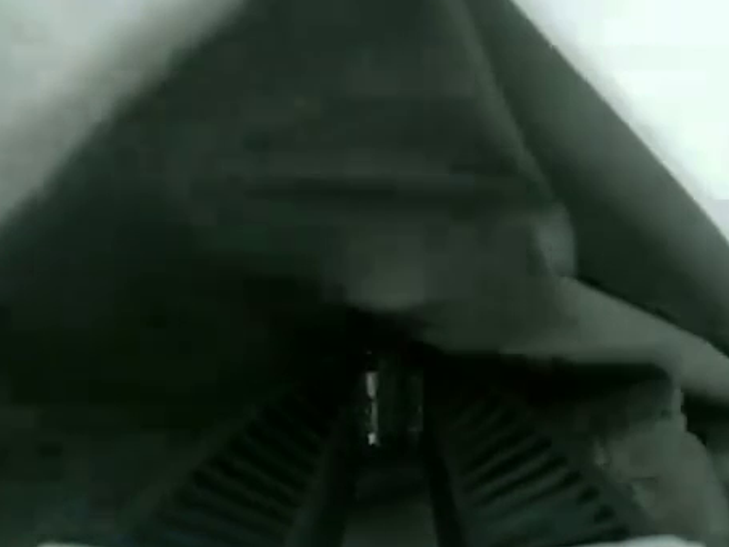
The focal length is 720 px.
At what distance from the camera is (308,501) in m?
0.094

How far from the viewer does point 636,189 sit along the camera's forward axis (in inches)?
4.67

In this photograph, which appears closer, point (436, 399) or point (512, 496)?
point (512, 496)

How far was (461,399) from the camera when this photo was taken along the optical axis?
0.115 meters

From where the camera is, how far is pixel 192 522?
3.49 inches

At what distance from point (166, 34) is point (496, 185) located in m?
0.058

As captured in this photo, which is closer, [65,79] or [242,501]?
[242,501]

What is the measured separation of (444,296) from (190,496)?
55 mm

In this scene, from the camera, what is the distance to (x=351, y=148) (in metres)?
0.120

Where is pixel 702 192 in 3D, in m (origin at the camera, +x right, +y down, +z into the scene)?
(0.058, -0.014, 0.120)

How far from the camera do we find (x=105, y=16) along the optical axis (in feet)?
0.388

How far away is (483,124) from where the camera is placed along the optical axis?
0.116 metres

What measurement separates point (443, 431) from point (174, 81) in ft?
0.231

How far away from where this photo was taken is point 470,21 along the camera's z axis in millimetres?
110

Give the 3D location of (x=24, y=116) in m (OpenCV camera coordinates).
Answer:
(-0.056, -0.026, 0.128)

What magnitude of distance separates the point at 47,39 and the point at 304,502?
0.084m

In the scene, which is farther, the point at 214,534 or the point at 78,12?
the point at 78,12

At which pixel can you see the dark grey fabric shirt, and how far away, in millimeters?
[393,155], 120 millimeters
